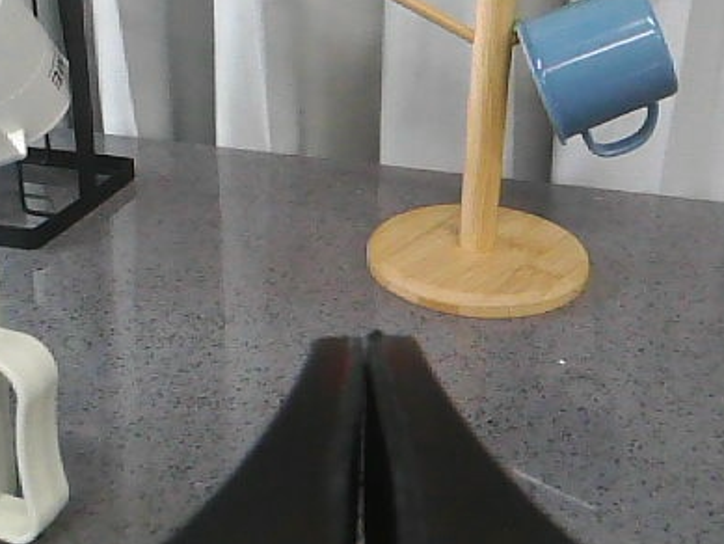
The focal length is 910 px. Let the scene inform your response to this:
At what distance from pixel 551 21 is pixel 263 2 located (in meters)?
0.265

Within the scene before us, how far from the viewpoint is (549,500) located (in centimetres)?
37.8

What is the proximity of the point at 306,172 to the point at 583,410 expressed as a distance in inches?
12.85

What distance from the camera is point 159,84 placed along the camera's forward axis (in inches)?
29.78

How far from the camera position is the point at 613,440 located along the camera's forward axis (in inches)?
16.21

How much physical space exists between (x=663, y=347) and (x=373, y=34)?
1.136ft

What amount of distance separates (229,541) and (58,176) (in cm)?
62.7

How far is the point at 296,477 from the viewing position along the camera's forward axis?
86 millimetres

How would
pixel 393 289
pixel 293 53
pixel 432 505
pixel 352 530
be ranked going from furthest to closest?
pixel 293 53 > pixel 393 289 > pixel 352 530 > pixel 432 505

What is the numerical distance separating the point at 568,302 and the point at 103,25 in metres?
0.435

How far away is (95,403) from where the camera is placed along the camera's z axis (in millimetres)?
428

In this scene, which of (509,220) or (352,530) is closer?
(352,530)

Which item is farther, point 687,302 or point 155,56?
point 155,56

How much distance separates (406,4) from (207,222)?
205mm

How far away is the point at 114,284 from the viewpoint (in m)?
0.527

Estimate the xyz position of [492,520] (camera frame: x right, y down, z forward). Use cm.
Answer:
(1.0, 2.0, 7.6)

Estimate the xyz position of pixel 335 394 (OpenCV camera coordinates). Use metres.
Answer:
(-0.003, 0.013, 0.103)

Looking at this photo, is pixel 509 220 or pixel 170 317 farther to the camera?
pixel 509 220

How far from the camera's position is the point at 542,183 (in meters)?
0.682

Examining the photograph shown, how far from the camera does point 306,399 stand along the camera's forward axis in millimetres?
102

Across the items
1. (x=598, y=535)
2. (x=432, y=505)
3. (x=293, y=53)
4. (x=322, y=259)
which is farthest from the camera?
(x=293, y=53)

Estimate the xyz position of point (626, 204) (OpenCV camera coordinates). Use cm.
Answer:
(18.7, -4.8, 64.9)

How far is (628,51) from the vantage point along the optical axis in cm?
46.5
